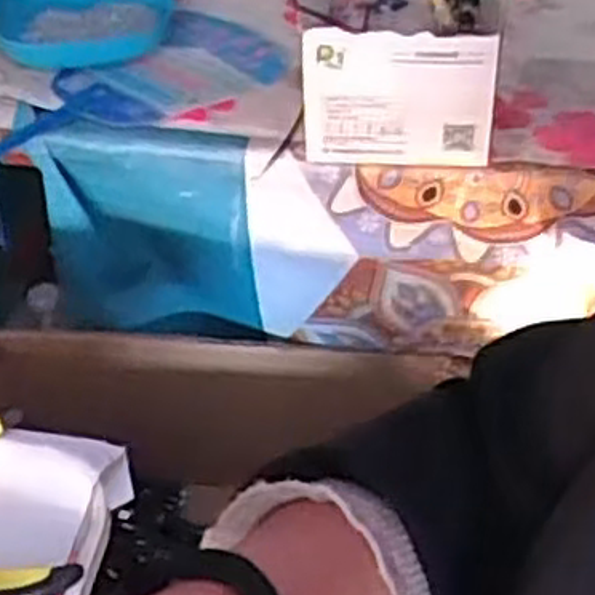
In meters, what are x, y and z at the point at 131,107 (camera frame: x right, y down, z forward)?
(-0.115, -0.132, 0.731)

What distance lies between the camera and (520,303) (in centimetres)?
76.7

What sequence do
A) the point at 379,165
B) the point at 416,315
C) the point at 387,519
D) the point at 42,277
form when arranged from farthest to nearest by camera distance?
the point at 42,277 > the point at 416,315 > the point at 379,165 > the point at 387,519

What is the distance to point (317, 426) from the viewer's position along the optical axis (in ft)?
2.928

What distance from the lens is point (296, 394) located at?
0.861m

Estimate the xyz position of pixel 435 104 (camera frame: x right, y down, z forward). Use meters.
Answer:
(0.087, -0.121, 0.659)

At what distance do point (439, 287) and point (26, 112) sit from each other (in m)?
0.319

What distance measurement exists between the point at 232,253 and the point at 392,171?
149mm

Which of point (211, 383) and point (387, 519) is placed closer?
point (387, 519)

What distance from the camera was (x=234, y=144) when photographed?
2.354 feet

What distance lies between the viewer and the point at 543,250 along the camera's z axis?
0.725m

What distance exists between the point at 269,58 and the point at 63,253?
0.222m

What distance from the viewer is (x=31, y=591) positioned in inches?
18.55

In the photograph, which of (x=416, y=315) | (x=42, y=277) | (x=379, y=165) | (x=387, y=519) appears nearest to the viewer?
(x=387, y=519)

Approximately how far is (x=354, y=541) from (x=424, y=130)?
16.18 inches

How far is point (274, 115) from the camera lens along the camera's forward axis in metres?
0.741

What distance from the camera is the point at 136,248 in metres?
0.817

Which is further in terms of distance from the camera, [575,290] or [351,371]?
[351,371]

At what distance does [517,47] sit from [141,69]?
0.912 ft

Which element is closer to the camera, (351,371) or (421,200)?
(421,200)

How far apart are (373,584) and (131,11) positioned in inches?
24.38

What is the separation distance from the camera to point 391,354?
823 mm

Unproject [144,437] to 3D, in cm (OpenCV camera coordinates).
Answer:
(-13.4, 12.3, 91.3)
